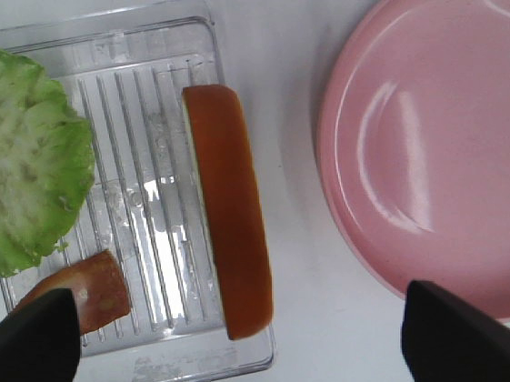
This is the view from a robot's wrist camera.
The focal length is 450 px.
Lining the jaws up with the lettuce requires a translation of 11.5 centimetres to the left and 0.6 centimetres up.
The approach-axis offset between the TCP and the lettuce is 13.7 centimetres.
